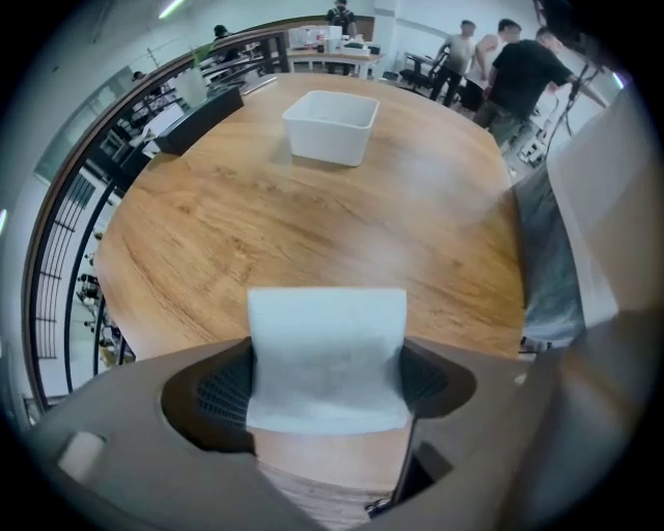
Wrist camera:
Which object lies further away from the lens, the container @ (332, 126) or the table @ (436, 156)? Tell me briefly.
The more distant is the table.

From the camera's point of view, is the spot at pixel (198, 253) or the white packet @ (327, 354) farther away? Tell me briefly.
The spot at pixel (198, 253) lies farther out.

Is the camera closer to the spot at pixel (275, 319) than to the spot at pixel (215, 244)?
Yes

